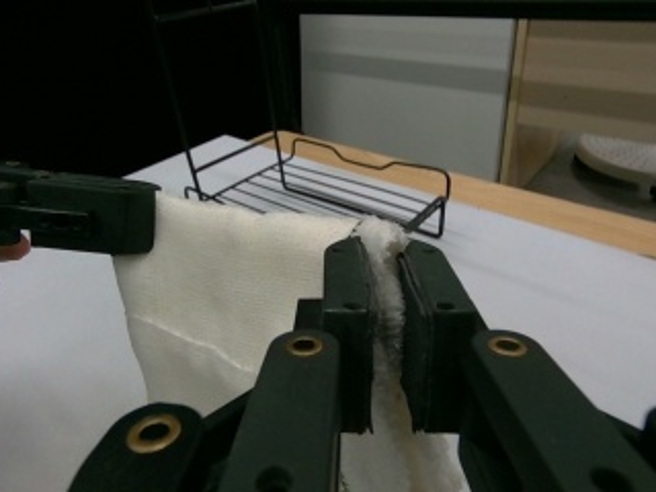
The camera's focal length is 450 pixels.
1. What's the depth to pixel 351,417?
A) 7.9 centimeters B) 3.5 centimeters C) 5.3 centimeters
A
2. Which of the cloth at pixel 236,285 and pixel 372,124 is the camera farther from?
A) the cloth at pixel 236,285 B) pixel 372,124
B
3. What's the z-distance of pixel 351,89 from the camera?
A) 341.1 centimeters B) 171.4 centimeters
B
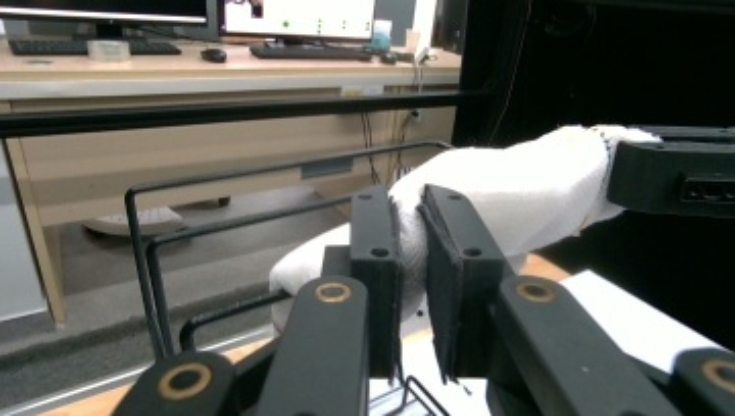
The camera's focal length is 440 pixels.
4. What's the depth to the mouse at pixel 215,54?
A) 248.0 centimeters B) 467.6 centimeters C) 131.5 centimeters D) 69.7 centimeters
C
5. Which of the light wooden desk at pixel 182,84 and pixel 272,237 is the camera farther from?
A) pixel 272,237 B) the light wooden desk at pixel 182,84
A
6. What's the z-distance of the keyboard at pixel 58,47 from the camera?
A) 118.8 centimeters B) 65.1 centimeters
A
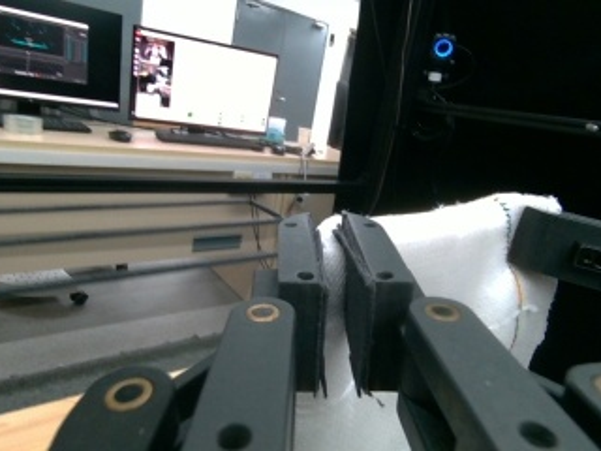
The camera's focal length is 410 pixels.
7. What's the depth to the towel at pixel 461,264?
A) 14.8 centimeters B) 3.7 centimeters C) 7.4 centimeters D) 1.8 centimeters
A
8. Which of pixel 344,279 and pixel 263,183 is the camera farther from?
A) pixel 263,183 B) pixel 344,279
A
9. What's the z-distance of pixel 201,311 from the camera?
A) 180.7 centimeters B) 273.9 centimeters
A
